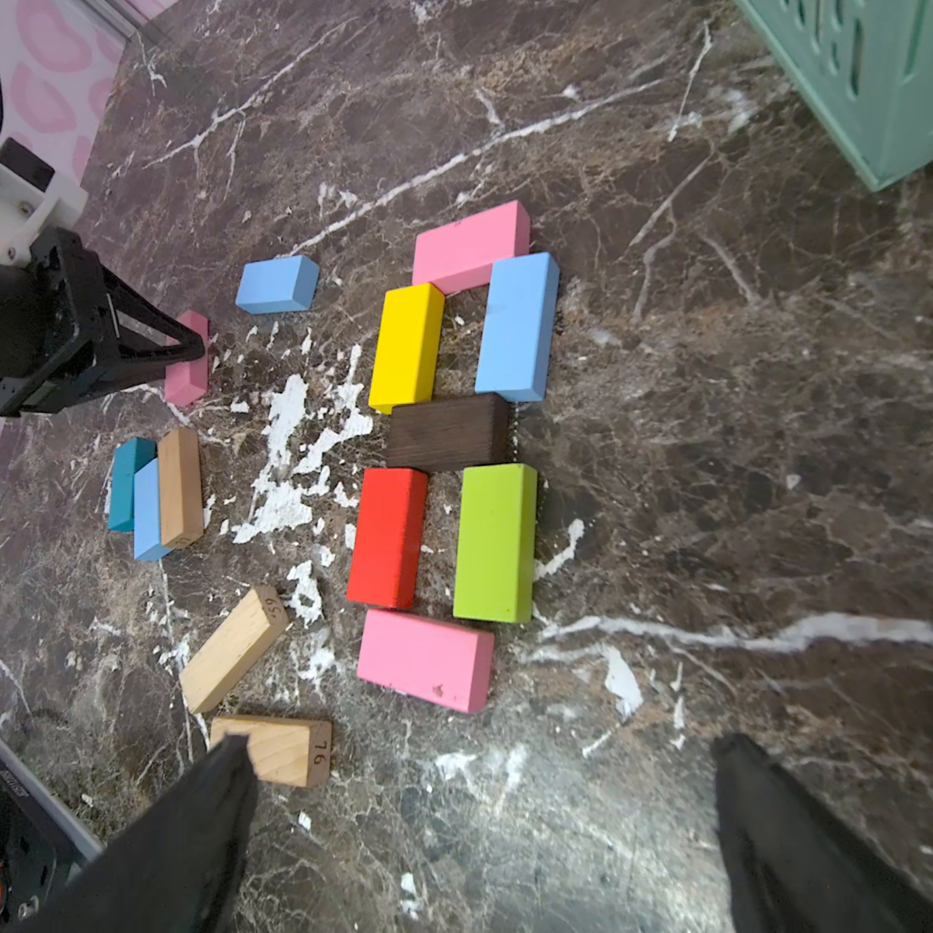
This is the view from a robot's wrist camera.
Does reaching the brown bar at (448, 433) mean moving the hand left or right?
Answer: left
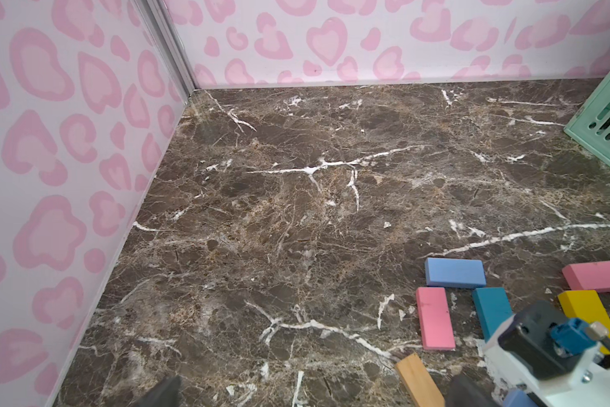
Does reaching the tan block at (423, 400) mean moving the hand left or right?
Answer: right
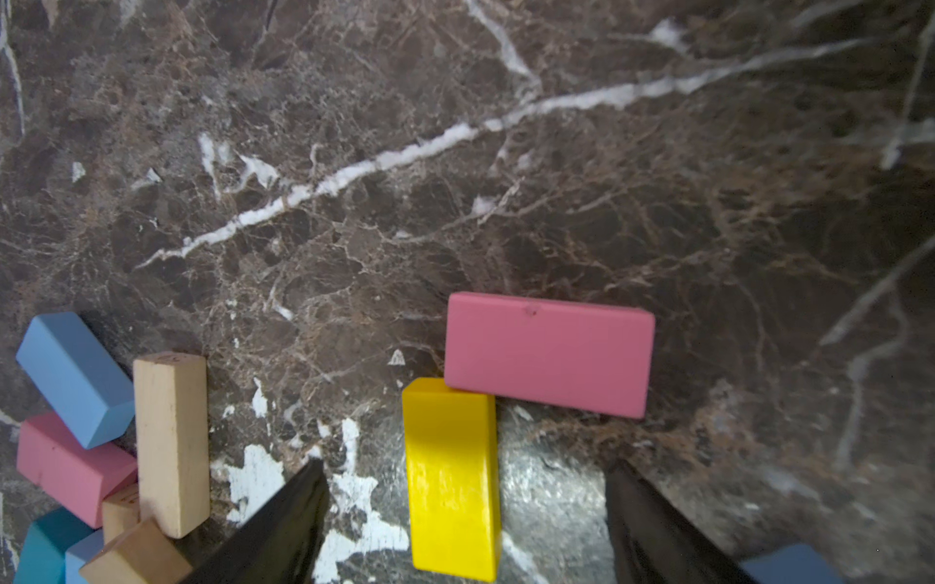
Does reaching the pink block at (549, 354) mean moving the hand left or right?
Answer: right
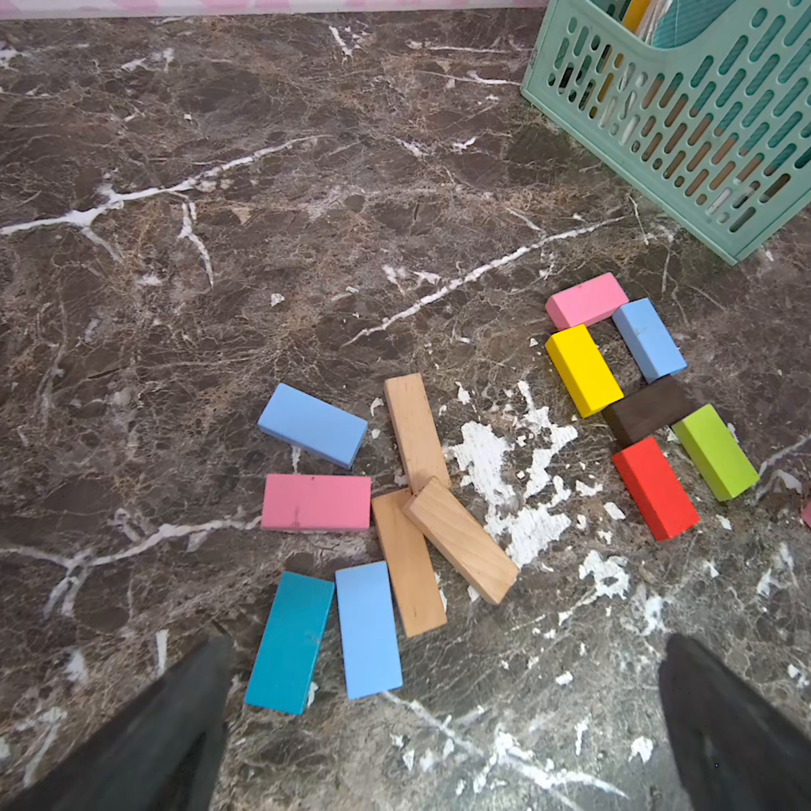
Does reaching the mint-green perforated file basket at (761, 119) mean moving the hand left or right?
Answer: right
